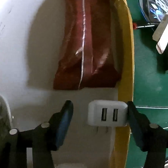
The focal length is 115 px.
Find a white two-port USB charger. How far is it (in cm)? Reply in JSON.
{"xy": [107, 113], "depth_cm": 10.3}
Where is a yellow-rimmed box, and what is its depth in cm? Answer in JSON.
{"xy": [125, 33], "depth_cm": 15.2}
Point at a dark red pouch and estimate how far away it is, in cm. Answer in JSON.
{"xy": [87, 43], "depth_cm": 13.2}
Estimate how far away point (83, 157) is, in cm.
12.8
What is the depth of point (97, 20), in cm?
14.8
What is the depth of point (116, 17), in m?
0.17
